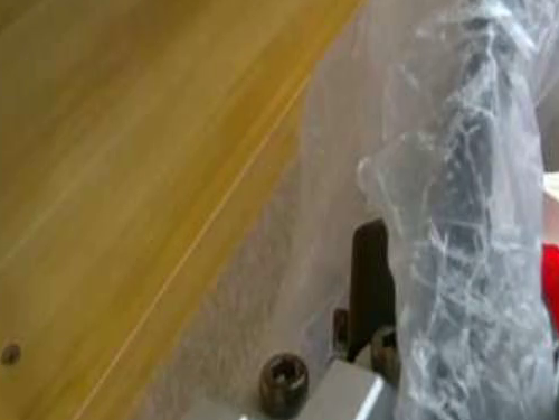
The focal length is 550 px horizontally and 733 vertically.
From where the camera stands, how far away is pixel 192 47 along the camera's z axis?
650 millimetres

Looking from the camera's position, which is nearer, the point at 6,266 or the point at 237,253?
the point at 6,266

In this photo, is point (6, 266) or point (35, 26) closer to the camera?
point (6, 266)

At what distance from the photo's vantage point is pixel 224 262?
0.623 meters

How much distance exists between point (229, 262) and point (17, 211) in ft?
0.673

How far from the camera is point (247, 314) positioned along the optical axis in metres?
0.606

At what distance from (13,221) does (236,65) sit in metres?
0.251

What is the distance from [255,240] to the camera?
0.647 m

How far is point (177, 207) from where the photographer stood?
1.807 feet

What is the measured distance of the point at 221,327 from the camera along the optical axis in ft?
1.962

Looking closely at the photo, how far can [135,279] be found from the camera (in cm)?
51.5

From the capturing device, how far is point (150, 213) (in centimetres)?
54.6

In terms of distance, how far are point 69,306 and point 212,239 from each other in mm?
136

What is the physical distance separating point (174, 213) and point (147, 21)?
0.207 m

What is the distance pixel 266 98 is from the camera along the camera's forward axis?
0.622m

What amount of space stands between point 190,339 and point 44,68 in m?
0.261

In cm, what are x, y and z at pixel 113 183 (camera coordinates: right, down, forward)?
(-15.5, -1.9, 56.0)

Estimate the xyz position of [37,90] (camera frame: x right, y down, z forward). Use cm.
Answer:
(-24.1, -9.1, 60.7)

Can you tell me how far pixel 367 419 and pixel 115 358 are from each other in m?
0.430

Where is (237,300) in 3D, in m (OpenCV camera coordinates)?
(-0.043, 0.074, 0.613)

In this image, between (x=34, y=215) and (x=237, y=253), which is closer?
(x=34, y=215)
